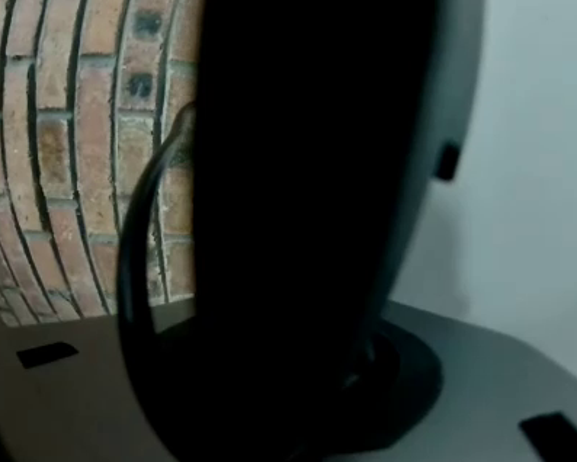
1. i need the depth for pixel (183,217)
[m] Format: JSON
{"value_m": 0.363}
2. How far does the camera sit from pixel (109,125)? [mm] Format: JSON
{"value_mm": 240}
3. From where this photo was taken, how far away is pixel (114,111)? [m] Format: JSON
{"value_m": 0.232}
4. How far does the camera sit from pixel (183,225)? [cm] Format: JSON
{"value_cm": 37.1}
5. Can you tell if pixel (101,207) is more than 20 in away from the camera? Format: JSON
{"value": false}
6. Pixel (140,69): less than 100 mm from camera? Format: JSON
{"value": false}
